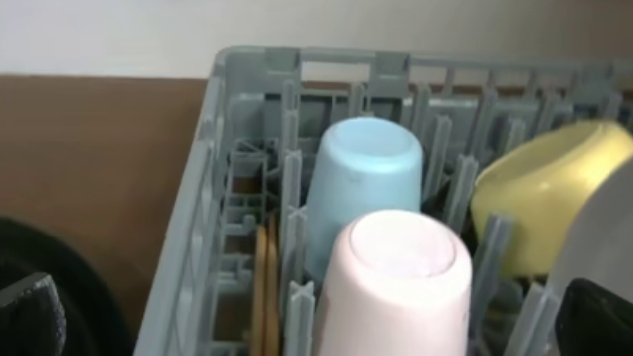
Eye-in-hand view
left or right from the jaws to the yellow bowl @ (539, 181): Right
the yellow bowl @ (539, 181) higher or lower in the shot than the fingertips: Higher
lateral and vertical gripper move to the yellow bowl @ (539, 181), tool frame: 12.6 cm to the right, then 7.4 cm down
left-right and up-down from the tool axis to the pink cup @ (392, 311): 3.3 cm to the right, then 7.4 cm down
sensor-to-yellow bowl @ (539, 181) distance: 27.3 cm
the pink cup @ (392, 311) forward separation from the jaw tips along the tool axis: 7.1 cm
